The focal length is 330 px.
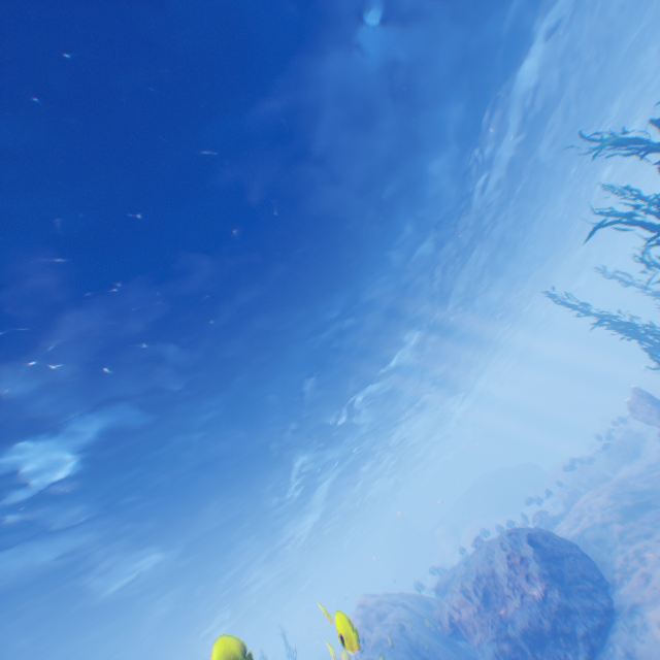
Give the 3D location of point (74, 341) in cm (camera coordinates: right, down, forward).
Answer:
(-601, 28, 777)

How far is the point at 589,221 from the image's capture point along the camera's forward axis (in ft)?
102

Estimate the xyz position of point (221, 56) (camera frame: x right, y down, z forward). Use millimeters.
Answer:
(-2131, -5364, 6465)

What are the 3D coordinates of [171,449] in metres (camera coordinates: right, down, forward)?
(-5.79, 4.36, 12.07)

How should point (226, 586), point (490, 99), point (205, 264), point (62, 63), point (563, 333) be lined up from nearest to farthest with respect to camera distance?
point (62, 63), point (205, 264), point (490, 99), point (226, 586), point (563, 333)

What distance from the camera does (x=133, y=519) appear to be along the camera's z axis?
1298 cm

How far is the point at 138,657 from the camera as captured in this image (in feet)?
70.7

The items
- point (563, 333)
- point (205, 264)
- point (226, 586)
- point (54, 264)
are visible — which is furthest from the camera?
point (563, 333)

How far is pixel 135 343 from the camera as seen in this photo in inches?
346

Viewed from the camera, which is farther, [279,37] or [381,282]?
[381,282]

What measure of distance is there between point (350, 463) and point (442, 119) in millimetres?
23864

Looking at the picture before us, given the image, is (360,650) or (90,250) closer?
(90,250)

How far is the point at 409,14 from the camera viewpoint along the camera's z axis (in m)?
8.43

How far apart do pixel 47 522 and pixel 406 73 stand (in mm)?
17297

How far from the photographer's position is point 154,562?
15.9 m

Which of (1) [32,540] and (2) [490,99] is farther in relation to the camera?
(2) [490,99]

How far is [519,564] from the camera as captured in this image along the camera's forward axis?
402 inches

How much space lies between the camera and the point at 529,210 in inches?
811

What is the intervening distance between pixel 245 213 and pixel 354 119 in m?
4.02

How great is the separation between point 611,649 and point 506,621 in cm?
252

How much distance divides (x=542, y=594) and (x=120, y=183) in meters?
14.9

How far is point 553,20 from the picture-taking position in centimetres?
1198

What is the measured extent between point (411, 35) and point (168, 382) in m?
12.0
